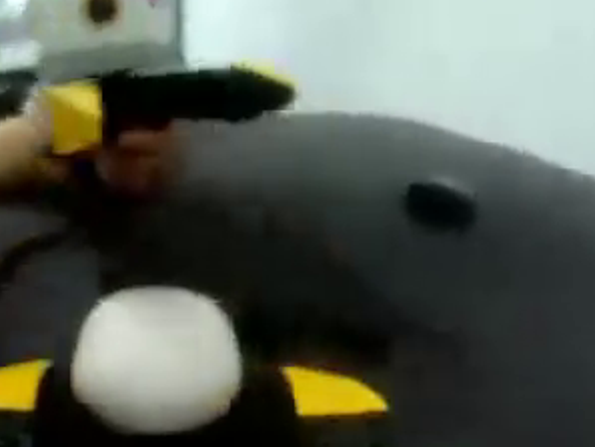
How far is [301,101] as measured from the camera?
4.007 ft

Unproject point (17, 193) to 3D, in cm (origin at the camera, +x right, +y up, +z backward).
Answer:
(-22.1, 2.1, -28.3)

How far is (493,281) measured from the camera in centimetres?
22.0

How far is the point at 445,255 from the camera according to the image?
9.87 inches

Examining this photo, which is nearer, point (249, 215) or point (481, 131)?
point (249, 215)

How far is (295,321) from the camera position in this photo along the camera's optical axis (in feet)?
0.593

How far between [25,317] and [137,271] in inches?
2.55

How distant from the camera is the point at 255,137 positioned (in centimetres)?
55.7

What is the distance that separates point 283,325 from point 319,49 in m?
1.030

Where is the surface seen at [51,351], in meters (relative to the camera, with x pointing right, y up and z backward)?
(-0.091, -0.053, -0.139)

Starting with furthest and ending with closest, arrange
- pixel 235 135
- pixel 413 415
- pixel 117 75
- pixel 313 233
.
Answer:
pixel 235 135, pixel 313 233, pixel 117 75, pixel 413 415

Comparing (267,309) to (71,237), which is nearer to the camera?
(267,309)

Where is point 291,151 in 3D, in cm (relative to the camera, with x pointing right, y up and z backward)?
(-0.6, 8.3, -48.7)

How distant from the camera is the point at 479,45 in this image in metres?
0.614

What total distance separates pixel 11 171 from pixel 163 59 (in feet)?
0.499

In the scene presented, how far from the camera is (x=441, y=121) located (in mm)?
742

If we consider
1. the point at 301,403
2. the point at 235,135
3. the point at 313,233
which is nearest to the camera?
the point at 301,403

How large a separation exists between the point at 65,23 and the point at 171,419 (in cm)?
23.0

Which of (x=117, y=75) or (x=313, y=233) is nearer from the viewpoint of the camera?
(x=117, y=75)

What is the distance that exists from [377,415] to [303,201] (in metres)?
0.260

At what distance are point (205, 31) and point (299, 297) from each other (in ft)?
6.576

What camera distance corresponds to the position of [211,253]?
0.776 ft

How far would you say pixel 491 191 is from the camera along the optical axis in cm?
38.3
